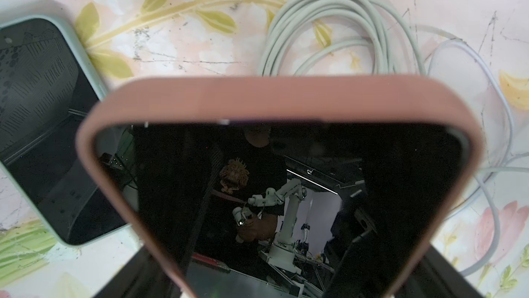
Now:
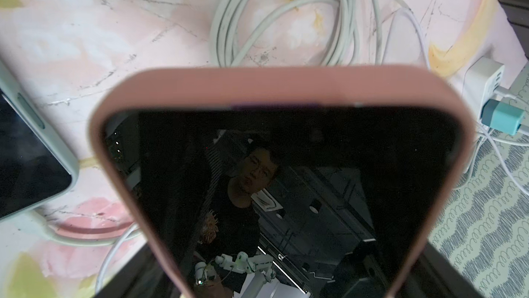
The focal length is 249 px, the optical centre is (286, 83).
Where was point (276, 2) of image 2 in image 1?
[312, 51]
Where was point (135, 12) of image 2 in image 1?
[201, 72]
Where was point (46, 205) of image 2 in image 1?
hidden
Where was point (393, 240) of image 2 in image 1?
on the gripper
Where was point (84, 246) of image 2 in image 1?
hidden
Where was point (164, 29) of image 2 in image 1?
hidden
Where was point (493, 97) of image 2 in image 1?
out of view
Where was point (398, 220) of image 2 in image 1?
on the gripper
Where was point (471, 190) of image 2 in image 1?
out of view
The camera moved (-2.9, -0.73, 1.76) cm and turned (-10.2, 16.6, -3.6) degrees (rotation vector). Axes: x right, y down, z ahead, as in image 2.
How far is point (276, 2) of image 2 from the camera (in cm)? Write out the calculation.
Match in image 1: (312, 51)
Lens distortion: small, but non-square pixels can throw off triangulation
Depth by eye ≈ 18.5 cm
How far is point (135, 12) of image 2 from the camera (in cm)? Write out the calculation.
Match in image 1: (201, 72)
Lens distortion: small
Without the rotation = (201, 72) rotated by (10.2, -16.6, 3.6) degrees = (107, 12)
Disparity in x = 107 - 135 = -28 px
Pixels from centre = 107 - 286 = -179 px
Depth = (focal length · move right - pixels from centre · move ahead) / disparity = (249 · (-2.9) - (-179) · 1.76) / (-28) = (-722.1 - (-315.04)) / (-28) = -407.06 / (-28) = 14.5 cm
